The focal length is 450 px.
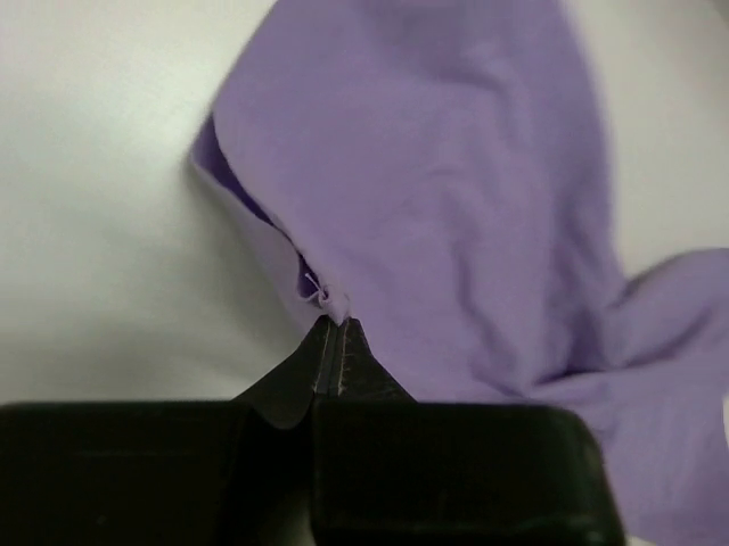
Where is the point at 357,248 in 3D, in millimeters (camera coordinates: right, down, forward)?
(1, -17, 261)

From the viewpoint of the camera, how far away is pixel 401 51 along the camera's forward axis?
26.1 centimetres

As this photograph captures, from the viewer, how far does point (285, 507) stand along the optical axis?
60 mm

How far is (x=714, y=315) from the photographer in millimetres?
402

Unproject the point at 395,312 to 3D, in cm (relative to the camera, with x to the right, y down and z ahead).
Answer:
(2.5, 2.2, 27.9)

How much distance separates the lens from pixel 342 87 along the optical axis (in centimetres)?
24.9

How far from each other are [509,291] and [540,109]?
0.13 metres

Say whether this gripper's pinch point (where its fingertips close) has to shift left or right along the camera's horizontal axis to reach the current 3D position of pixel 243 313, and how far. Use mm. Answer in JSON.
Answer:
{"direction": "left", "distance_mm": 56}

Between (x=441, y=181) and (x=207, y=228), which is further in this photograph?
(x=441, y=181)

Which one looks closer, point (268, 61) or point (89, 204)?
point (89, 204)

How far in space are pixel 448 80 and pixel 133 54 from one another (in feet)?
0.58

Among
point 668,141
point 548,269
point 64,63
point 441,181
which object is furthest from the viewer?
point 668,141

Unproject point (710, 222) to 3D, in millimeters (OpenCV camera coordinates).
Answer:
(350, -54, 436)

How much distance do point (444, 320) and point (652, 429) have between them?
0.26 metres

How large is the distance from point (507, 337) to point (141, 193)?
0.791 ft

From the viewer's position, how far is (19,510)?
0.099 feet

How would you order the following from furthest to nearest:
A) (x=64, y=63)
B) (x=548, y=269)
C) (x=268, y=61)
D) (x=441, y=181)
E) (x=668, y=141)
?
(x=668, y=141) > (x=548, y=269) > (x=441, y=181) > (x=268, y=61) > (x=64, y=63)

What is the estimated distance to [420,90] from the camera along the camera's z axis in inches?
10.57

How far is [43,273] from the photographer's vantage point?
200 mm

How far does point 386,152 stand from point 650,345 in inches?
11.35

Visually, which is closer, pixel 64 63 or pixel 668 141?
pixel 64 63

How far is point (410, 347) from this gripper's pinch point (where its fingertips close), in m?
0.14

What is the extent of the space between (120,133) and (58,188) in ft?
0.12

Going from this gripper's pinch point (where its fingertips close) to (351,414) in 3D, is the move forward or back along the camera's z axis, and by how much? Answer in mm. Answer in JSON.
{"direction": "back", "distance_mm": 115}

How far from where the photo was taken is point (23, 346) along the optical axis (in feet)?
0.66

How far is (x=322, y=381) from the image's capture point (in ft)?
0.30

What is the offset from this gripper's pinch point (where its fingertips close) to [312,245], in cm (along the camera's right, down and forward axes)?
(-1.8, -3.4, 8.8)
